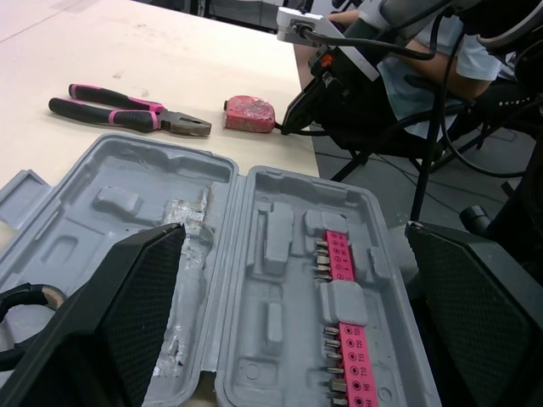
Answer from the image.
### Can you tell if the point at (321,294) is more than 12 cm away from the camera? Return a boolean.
True

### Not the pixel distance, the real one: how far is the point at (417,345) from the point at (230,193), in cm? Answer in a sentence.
The point at (230,193) lies at a distance from the point at (417,345) of about 16.5 cm.

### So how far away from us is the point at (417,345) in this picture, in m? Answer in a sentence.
The distance from the camera to the point at (417,345) is 0.198 m.

